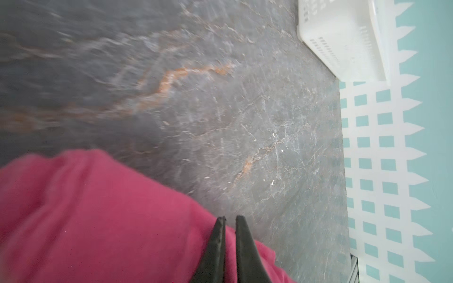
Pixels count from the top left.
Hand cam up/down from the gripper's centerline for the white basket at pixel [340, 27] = Up.
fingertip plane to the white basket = 22.2 centimeters.
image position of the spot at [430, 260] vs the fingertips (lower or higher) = Lower.
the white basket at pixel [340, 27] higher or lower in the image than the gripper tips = Higher.
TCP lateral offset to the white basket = 16.9 centimeters right.
